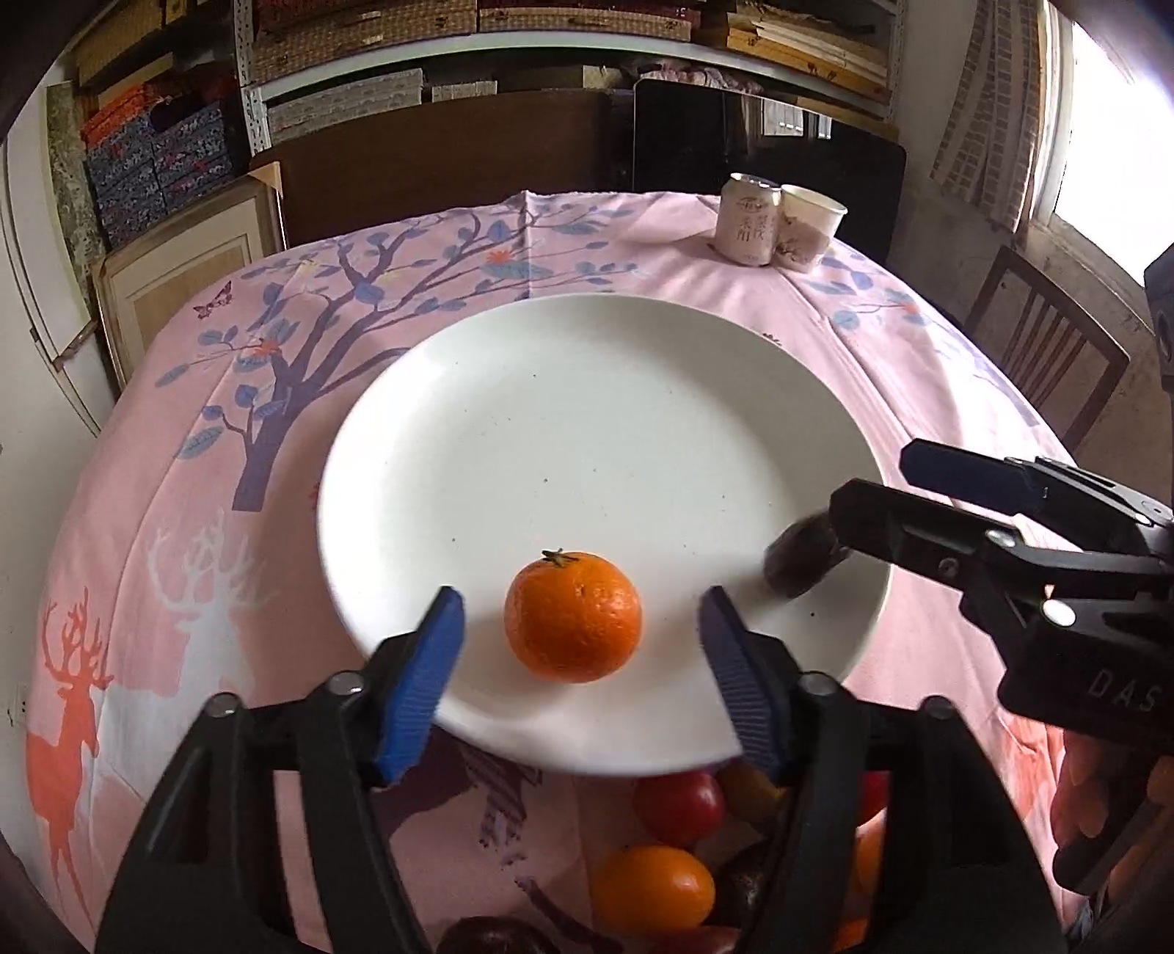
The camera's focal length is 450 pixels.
how wide the small orange mandarin located at (571, 617) is?
Answer: 4.5 centimetres.
Please tell me the depth of the small orange mandarin located at (571, 617) as seen from the camera.
Answer: 12.9 centimetres.
Need depth of the pink tablecloth located at (219, 529) from the camera.
Answer: 19.1 centimetres.
How far is the large white plate located at (588, 412) from me, looking through this camera?
Answer: 24.2 centimetres.
